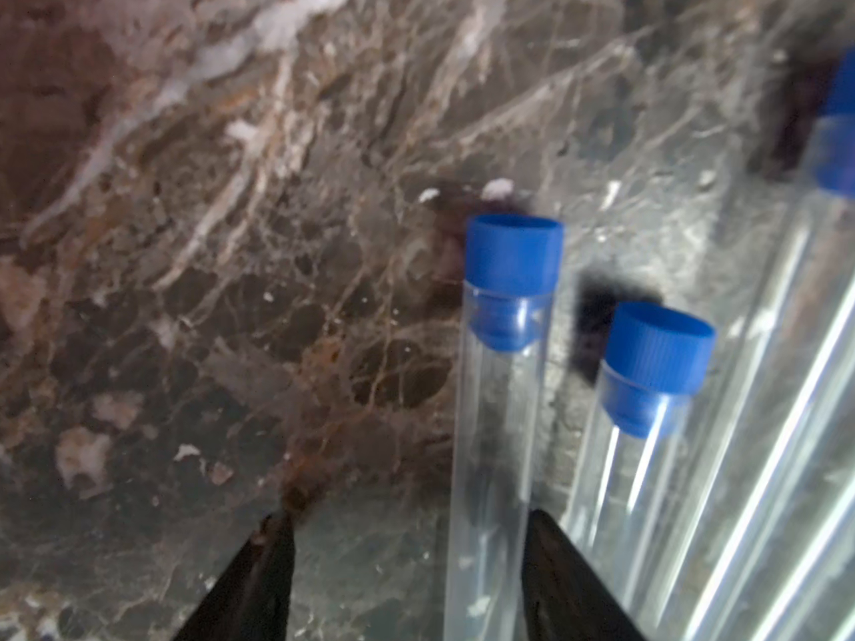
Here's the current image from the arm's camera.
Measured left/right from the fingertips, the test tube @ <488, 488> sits 0.7 inches to the right.
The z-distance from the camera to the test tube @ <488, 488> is 3.8 inches.
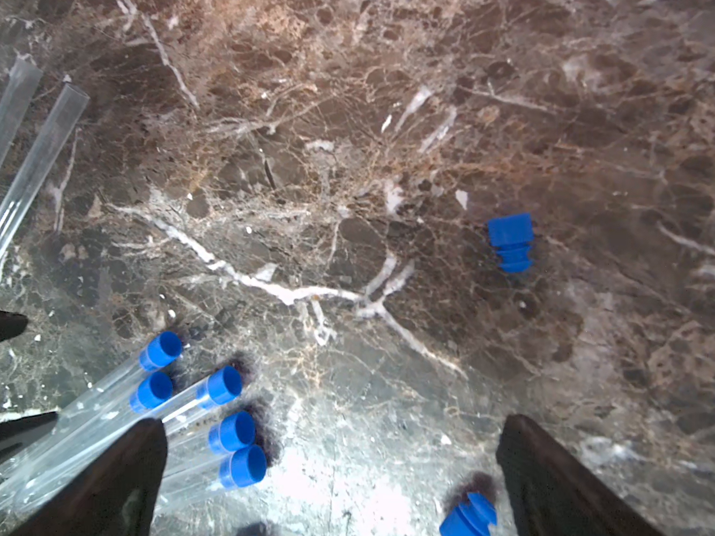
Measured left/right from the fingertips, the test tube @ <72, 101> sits 7.3 inches to the left.
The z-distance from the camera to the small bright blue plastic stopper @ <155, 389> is 7.7 inches.
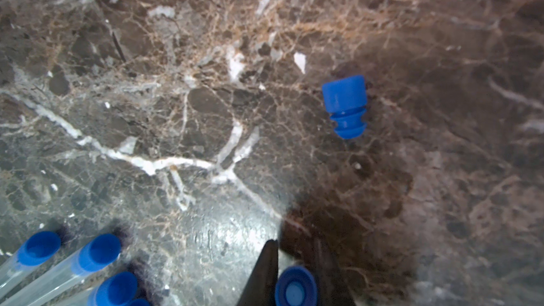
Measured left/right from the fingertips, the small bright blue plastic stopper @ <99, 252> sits 4.0 inches to the left.
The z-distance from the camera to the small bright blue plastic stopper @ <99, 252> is 4.5 inches.
